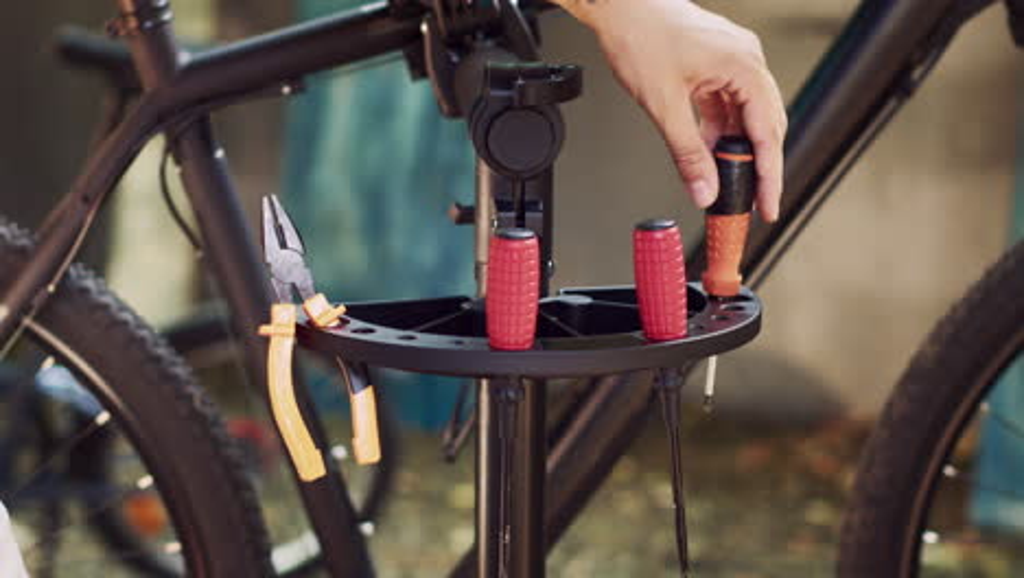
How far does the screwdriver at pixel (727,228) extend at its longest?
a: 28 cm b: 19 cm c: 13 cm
b

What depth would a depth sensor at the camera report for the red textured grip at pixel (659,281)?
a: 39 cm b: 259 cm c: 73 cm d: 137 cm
d

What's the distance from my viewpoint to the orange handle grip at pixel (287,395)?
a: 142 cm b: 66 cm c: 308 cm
a

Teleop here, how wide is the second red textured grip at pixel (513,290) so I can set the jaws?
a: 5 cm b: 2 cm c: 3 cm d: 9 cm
c

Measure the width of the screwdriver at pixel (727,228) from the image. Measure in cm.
3 cm

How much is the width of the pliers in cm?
6 cm

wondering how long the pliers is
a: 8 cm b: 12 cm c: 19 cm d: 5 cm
c

